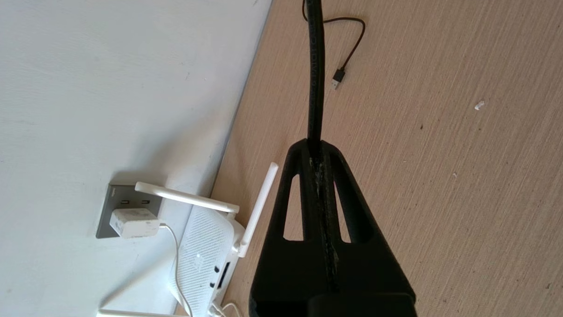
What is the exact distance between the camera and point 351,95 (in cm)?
42.1

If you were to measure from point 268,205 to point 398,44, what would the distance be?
294mm

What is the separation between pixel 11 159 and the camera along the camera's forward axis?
352mm

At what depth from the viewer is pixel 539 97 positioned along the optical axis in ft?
0.96

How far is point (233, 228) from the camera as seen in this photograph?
18.91 inches

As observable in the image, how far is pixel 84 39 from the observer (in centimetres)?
36.5

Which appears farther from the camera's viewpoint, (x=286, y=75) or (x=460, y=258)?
(x=286, y=75)

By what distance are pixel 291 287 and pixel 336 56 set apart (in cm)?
42.1

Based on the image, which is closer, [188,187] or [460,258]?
[460,258]

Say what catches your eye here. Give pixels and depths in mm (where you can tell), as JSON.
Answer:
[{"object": "white adapter", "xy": [133, 222], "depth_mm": 436}, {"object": "grey wall socket", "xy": [106, 215], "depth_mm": 443}, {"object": "ethernet cable", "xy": [316, 61]}, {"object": "router", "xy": [203, 261], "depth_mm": 508}, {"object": "small USB-ended cord", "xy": [338, 77]}]

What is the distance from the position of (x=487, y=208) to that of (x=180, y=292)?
491 millimetres

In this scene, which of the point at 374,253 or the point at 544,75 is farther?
the point at 544,75

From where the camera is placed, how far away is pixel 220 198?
55.5cm

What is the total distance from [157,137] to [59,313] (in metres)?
0.30

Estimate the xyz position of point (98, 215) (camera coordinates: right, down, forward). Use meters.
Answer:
(-0.267, 0.083, 0.442)

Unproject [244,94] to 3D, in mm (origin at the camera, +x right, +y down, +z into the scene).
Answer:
(-66, -116, 550)

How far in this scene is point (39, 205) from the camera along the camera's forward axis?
386 millimetres

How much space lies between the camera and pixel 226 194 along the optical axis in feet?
1.80
